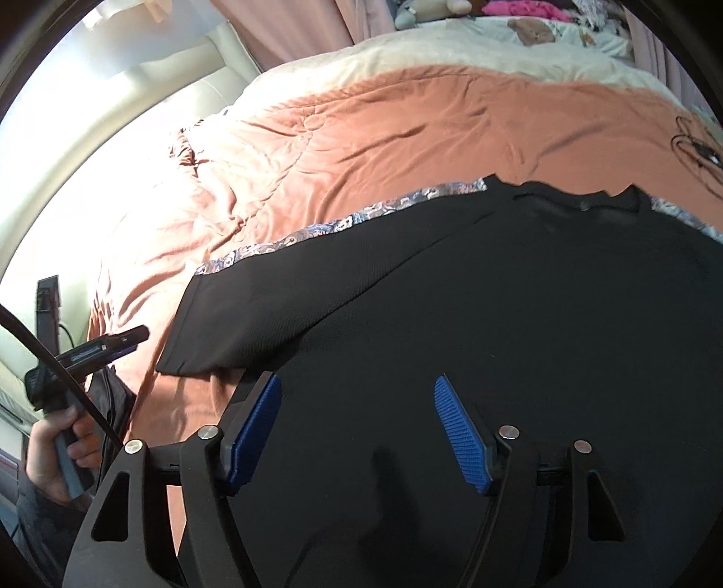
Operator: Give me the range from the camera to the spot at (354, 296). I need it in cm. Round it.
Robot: about 29 cm
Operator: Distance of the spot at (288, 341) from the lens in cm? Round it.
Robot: about 28 cm
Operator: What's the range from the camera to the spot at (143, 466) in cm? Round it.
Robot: about 5 cm
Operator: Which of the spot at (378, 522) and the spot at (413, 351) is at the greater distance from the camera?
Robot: the spot at (413, 351)
